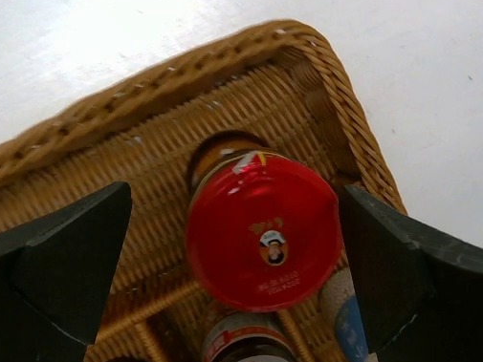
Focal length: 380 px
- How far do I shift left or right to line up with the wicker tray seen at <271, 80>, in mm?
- right by 23 millimetres
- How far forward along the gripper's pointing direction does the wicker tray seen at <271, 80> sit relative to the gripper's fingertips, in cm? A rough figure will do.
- 13 centimetres
